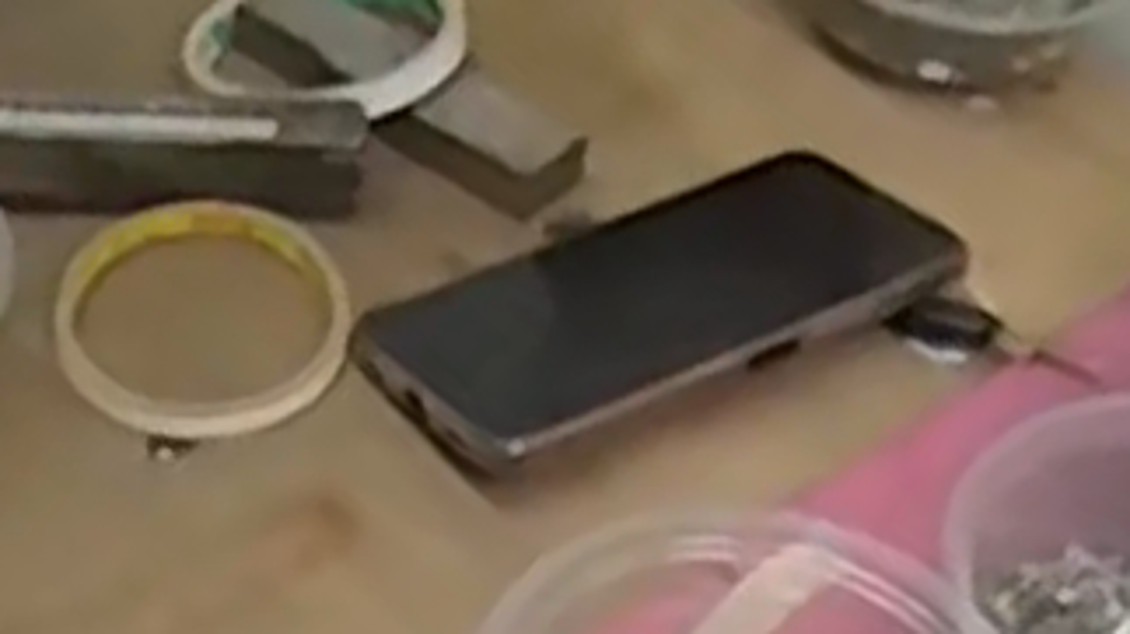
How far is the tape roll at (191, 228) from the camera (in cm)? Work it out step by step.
Edges: (52, 324), (354, 324)
Physical size ~ 8.4 cm
Apparent size = 354 - 52 = 302 px
Focal length ~ 2300 px
Depth = focal length * physical size / apparent size = 2300 * 8.4 / 302 = 64.0 cm
